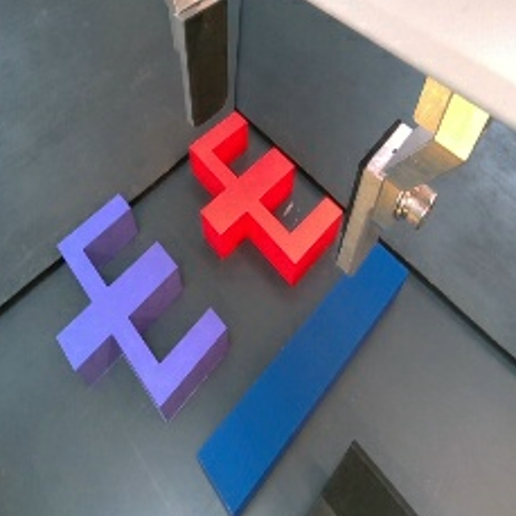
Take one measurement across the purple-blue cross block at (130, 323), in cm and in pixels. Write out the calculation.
Physical span ≈ 15.6 cm
Edge pixels: (64, 241), (188, 395)
Span in pixels = √((188 - 64)² + (395 - 241)²) = 198 px
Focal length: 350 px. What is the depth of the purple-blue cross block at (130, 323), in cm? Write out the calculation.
Distance = focal length · physical span / span in pixels = 350 · 15.6 / 198 = 27.6 cm
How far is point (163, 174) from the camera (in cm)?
39.9
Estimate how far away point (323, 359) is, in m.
0.263
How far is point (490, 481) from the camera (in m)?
0.257
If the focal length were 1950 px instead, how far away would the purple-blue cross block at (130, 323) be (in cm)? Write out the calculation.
Distance = focal length · physical span / span in pixels = 1950 · 15.6 / 198 = 153.6 cm
